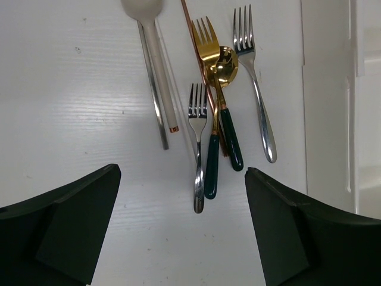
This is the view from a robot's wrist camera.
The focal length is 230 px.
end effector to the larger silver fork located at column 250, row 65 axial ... 17.4cm
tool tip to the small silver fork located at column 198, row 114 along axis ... 12.8cm
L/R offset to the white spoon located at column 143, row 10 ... left by 4.5cm
